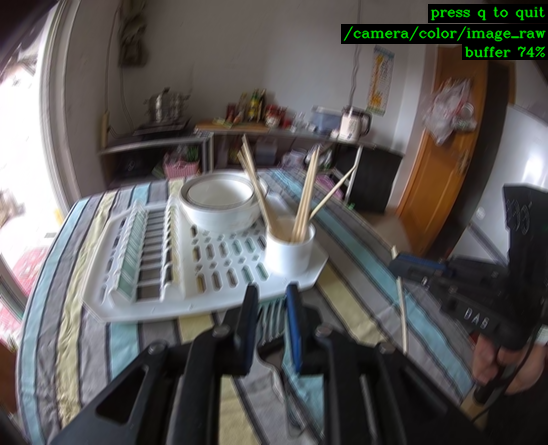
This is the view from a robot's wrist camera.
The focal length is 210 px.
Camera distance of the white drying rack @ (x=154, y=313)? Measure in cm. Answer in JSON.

{"answer_cm": 22.4}

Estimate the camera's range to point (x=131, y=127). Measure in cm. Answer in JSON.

{"answer_cm": 125.5}

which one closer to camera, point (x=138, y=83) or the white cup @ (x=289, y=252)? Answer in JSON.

{"answer": "white cup @ (x=289, y=252)"}

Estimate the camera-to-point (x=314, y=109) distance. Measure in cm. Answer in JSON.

{"answer_cm": 135.9}

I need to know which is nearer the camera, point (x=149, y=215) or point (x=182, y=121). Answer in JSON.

{"answer": "point (x=149, y=215)"}

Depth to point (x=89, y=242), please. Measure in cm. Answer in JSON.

{"answer_cm": 31.3}

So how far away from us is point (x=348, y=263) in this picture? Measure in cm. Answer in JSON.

{"answer_cm": 35.6}

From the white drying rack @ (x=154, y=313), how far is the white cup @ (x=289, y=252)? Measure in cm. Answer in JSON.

{"answer_cm": 19.5}

